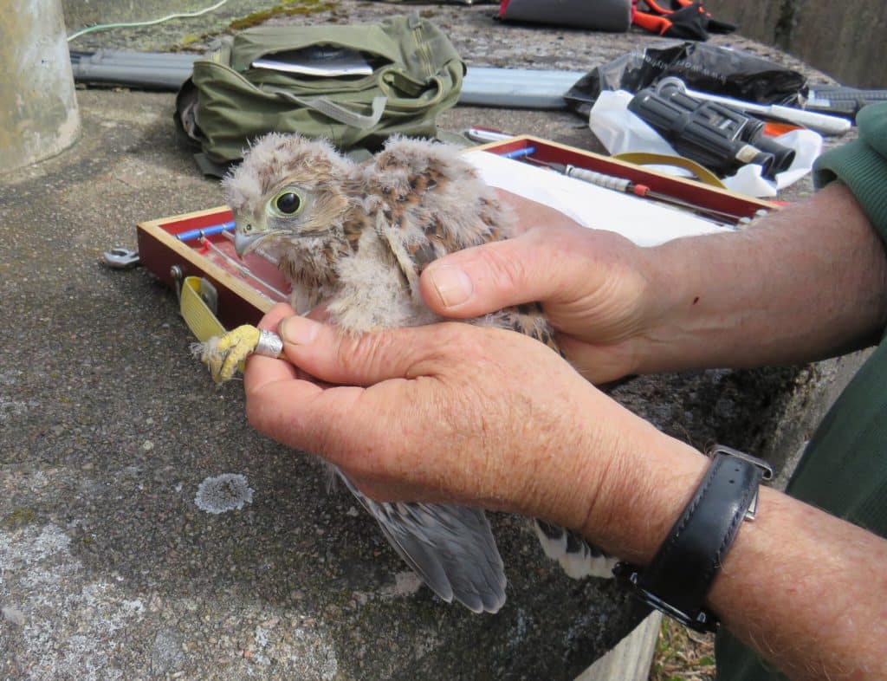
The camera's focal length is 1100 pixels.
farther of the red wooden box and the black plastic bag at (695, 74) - The black plastic bag.
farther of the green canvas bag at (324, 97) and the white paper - The green canvas bag.
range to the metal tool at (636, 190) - 79 cm.
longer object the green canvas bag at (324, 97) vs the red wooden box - The red wooden box.
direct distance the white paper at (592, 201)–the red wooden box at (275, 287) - 23 cm.
